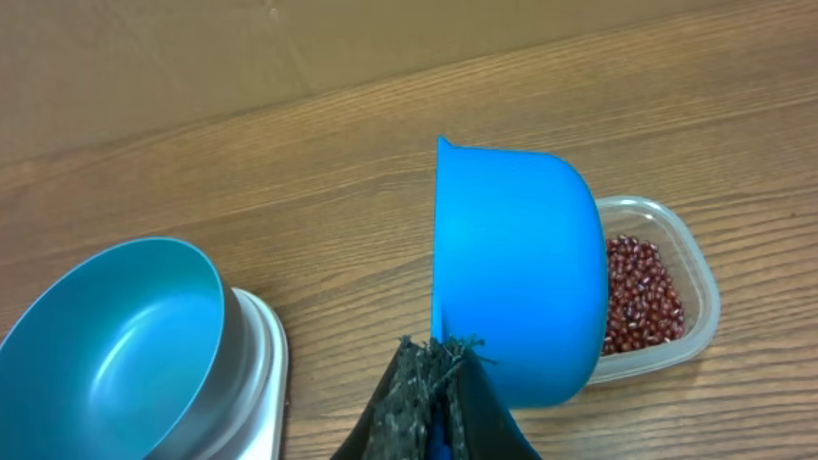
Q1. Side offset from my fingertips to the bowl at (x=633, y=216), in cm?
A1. About 13.0 cm right, I think.

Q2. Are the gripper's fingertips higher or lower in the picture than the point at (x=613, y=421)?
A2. The gripper's fingertips are higher in the picture.

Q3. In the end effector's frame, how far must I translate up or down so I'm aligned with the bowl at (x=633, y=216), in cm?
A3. The up/down offset of the bowl at (x=633, y=216) from the tool axis, in the end effector's frame, is 7.8 cm down.

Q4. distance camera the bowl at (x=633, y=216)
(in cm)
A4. The camera is 33.1 cm from the bowl at (x=633, y=216).

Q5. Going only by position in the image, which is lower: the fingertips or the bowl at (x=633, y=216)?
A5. In the image, the fingertips appear lower than the bowl at (x=633, y=216).

